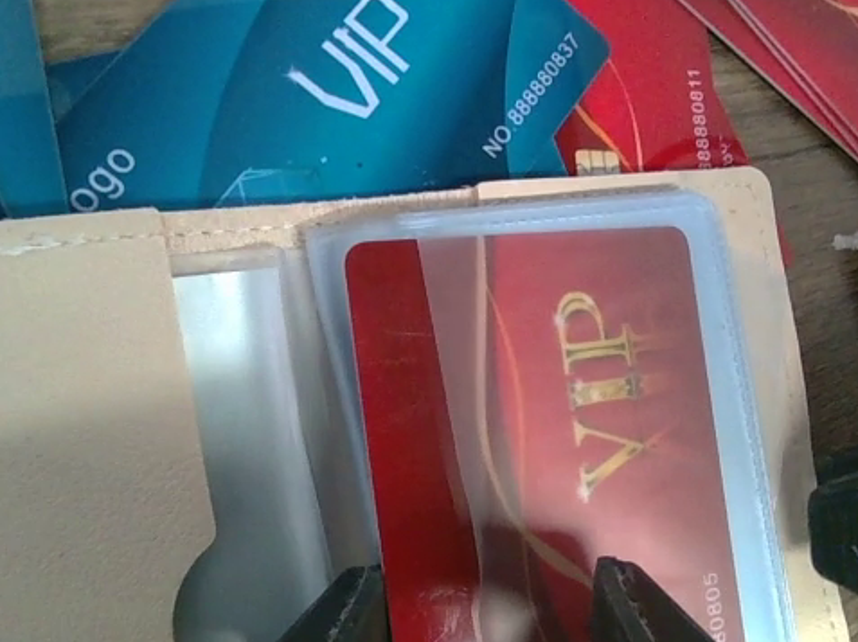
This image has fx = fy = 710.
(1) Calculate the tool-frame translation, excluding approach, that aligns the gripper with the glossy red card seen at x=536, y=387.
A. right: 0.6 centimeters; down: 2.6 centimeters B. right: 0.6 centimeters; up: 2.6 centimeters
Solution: B.
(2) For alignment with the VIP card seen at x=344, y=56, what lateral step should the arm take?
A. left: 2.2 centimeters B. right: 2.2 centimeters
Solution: A.
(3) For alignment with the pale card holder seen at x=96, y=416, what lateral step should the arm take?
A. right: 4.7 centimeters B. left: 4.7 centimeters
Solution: B.
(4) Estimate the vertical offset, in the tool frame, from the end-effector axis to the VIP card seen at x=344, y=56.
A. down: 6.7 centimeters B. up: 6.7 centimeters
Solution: B.
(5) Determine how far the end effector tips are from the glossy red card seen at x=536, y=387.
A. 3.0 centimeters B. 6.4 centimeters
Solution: A.
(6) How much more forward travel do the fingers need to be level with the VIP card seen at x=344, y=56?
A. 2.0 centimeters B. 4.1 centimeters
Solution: B.
